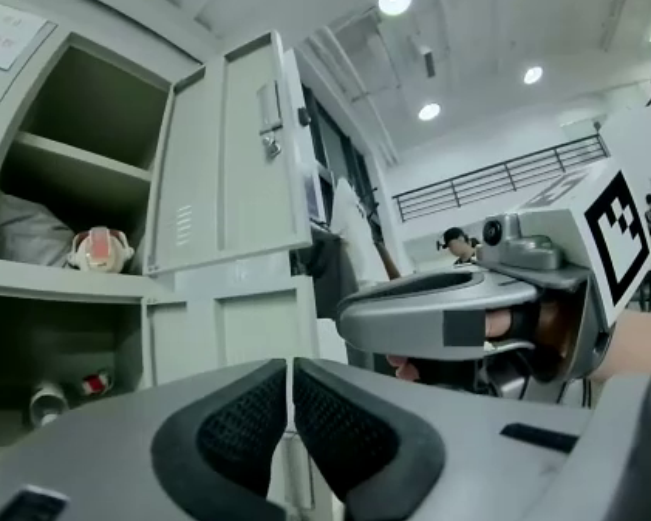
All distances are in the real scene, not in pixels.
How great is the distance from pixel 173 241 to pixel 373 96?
19.717 feet

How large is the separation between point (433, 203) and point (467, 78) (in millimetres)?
3389

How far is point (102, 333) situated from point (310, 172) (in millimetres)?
1909

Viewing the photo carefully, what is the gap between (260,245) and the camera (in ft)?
0.822

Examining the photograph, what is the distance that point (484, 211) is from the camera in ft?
19.095

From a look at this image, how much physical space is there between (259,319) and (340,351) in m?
0.517

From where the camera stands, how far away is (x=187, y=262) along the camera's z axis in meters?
0.277

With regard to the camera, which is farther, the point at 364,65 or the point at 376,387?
the point at 364,65

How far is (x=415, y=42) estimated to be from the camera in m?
3.385

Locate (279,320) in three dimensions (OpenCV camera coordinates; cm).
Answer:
(-4.5, 6.1, 22.8)

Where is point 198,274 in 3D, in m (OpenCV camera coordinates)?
(-0.168, 0.020, 0.286)

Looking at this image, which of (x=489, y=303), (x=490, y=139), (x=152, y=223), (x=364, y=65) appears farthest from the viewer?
(x=490, y=139)

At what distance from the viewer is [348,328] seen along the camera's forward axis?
125 millimetres

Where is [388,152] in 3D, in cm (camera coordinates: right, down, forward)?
(195.8, -319.6, 661.7)

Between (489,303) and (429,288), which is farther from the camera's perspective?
(429,288)

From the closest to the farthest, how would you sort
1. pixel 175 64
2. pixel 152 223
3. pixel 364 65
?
pixel 152 223 → pixel 175 64 → pixel 364 65

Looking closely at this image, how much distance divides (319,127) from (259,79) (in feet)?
12.341

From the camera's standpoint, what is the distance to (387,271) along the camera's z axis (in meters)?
1.222

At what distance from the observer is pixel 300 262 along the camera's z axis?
1.103m

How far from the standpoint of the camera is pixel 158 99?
15.05 inches

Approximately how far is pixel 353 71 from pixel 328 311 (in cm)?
459.8

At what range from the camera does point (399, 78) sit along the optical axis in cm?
436.2
